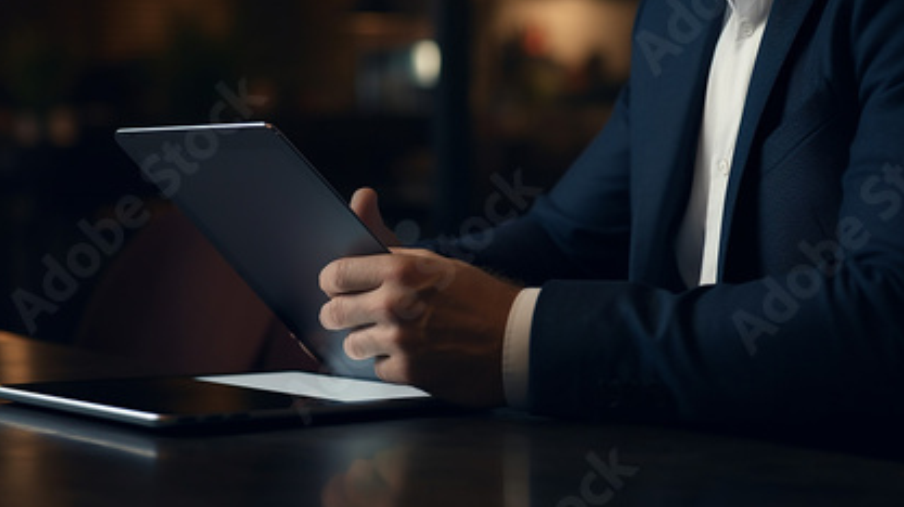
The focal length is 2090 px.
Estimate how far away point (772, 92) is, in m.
1.40
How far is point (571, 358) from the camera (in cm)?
120.3
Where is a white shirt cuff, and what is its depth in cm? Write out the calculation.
Location: (519, 347)
Edge pixels: (512, 406), (525, 289)
Span in pixels = √((525 - 512)² + (406 - 289)²) = 118 px
Real span ≈ 6.9 cm
Depth = focal length × real span / span in pixels = 2090 × 6.9 / 118 = 122.2 cm
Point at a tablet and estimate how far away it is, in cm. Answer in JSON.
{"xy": [220, 397], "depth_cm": 122.5}
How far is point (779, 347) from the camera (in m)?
1.20
